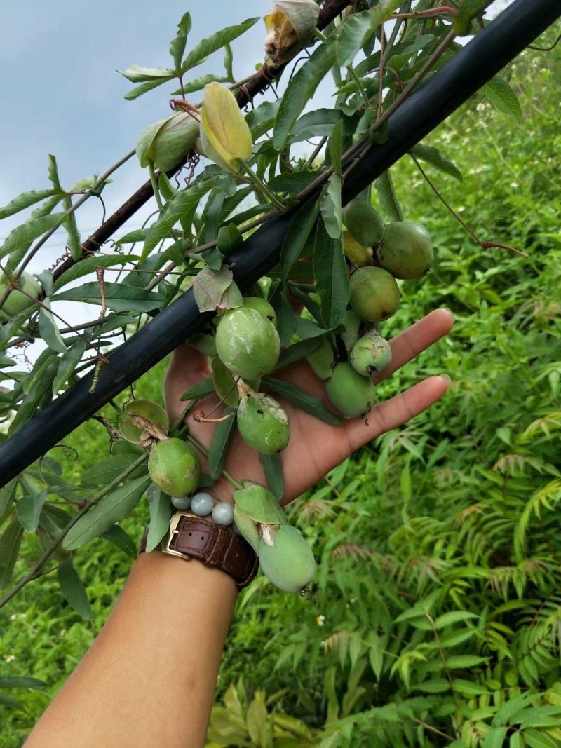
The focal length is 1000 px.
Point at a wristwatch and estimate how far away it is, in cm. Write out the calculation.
Pixel: (209, 546)
Edges: (146, 529), (258, 567)
Size in the image = √((258 − 146)² + (567 − 529)²) = 118 px
True size ≈ 7.0 cm
Distance from the camera = focal length × true size ÷ size in the image = 1000 × 7.0 ÷ 118 = 59.3 cm
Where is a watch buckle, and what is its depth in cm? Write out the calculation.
Pixel: (174, 533)
Edges: (172, 555), (179, 512)
Size in the image = √((179 − 172)² + (555 − 512)²) = 44 px
True size ≈ 2.6 cm
Distance from the camera = focal length × true size ÷ size in the image = 1000 × 2.6 ÷ 44 = 59.1 cm
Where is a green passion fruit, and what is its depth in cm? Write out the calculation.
Pixel: (247, 343)
Edges: (231, 310), (264, 374)
Size in the image = √((264 − 231)² + (374 − 310)²) = 72 px
True size ≈ 3.5 cm
Distance from the camera = focal length × true size ÷ size in the image = 1000 × 3.5 ÷ 72 = 48.6 cm
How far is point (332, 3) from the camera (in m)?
0.50
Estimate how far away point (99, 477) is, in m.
0.60
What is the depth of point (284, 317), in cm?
54.4
